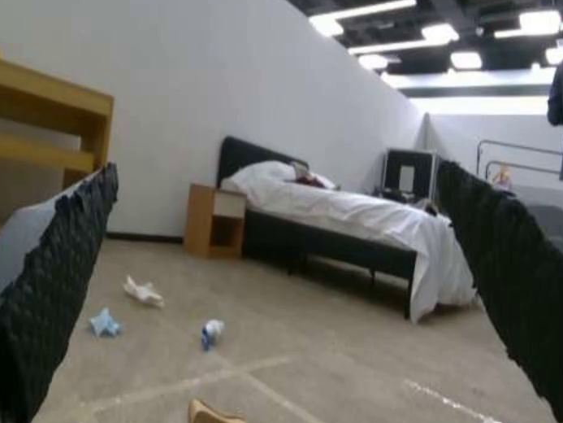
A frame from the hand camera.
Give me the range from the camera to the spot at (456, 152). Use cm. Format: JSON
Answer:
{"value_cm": 703.1}
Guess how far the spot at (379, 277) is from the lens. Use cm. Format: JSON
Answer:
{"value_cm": 386.5}
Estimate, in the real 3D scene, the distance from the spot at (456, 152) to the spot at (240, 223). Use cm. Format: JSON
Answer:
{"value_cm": 500.3}
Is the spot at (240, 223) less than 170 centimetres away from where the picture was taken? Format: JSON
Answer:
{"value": false}
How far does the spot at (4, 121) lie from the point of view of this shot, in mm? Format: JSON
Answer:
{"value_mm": 2356}
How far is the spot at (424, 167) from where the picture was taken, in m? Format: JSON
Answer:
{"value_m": 5.658}
